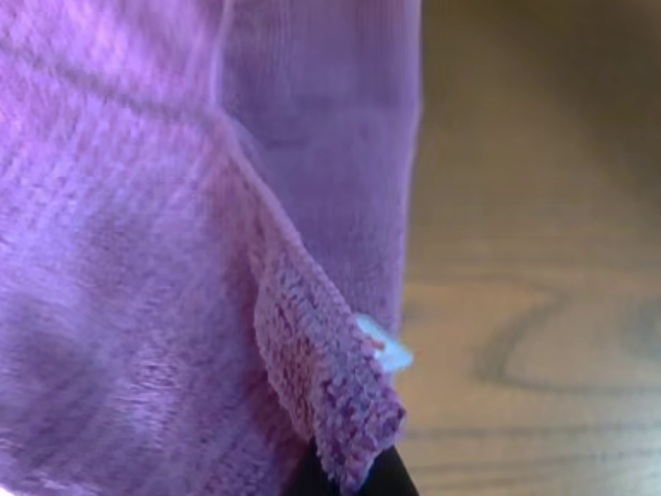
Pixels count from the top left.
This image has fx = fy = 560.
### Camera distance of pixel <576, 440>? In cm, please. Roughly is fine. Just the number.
30

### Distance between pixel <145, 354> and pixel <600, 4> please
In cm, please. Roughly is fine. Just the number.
29

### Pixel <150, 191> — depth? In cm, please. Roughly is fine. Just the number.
24

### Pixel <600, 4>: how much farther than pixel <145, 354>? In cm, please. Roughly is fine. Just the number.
6

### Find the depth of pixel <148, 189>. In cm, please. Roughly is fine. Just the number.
24

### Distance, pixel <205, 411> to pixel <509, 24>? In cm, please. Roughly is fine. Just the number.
24

